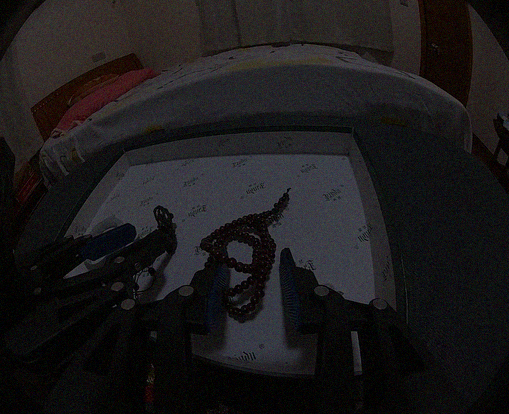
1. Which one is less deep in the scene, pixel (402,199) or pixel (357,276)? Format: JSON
{"result": "pixel (357,276)"}
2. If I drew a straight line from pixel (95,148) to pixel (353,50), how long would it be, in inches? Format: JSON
{"result_in": 72.5}
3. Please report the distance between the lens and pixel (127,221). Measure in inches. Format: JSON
{"result_in": 7.3}
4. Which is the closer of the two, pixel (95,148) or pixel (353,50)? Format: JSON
{"result": "pixel (95,148)"}
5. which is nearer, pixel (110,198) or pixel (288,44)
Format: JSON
{"result": "pixel (110,198)"}
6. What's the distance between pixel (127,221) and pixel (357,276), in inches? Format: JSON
{"result_in": 8.9}
